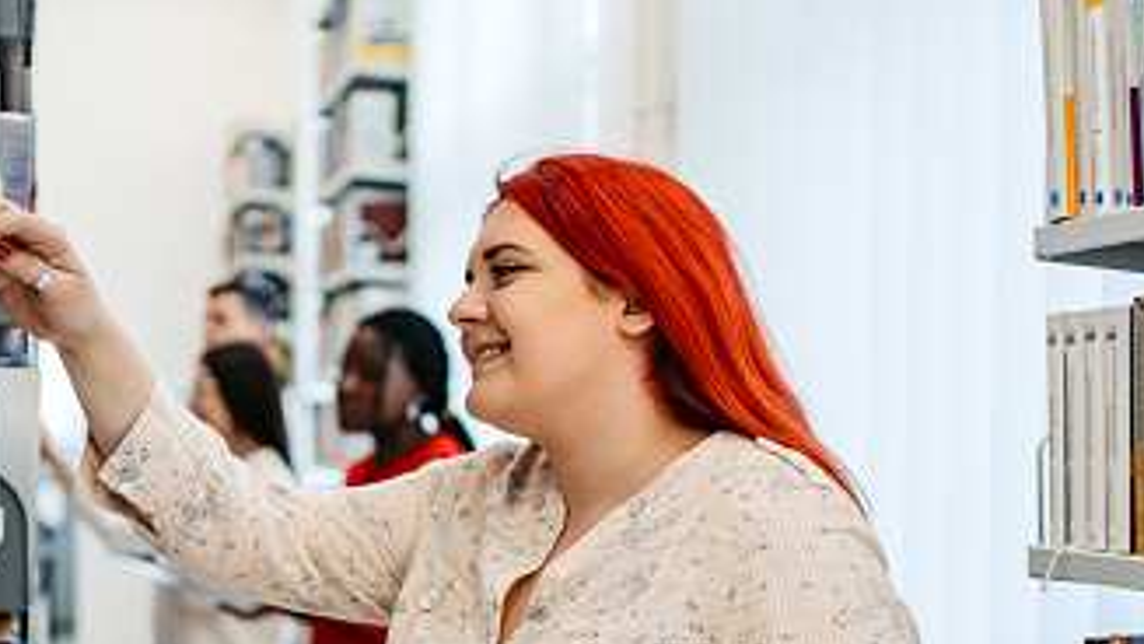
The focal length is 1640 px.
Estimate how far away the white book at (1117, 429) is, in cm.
158.3
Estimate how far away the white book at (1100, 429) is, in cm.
160.8
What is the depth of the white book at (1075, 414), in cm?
163.5
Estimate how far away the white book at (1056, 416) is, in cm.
166.5
